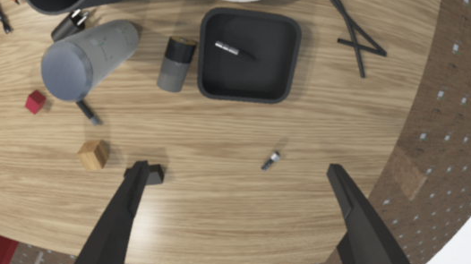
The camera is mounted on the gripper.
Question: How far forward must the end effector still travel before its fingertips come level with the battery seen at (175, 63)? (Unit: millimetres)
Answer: 161 millimetres

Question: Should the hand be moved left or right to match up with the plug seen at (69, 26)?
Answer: left

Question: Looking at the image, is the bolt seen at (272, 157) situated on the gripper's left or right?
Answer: right

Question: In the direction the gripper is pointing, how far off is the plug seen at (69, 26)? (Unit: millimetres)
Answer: 164 millimetres

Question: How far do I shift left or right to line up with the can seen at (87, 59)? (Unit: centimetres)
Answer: left: 11.1 centimetres

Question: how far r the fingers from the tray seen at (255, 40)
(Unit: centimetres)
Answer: 19.8 centimetres

